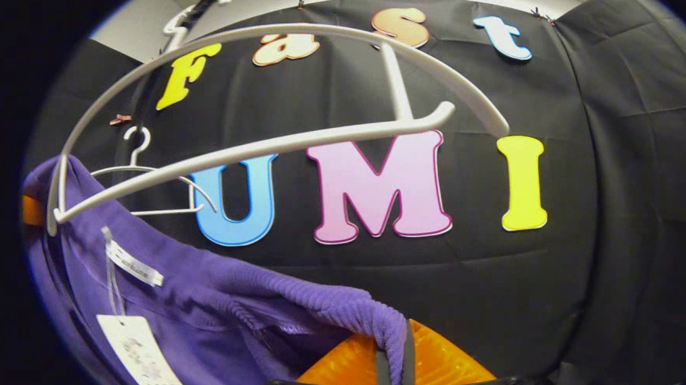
Operator: For this image, determine the depth of point x=531, y=331. I need it in m. Just the number.
Robot: 0.505
Operator: In this picture, how far from the camera is point x=364, y=86 in m? Just the number.
Robot: 0.637
Operator: What's the camera's distance to point x=296, y=105 in m? Just the number.
Robot: 0.661
Operator: Judging from the image, how far is point x=296, y=105 from point x=531, y=331 in m? Just the number.
Robot: 1.073
Operator: Depth order question: does point x=188, y=125 come after point x=340, y=227 going away from the camera?
Robot: yes
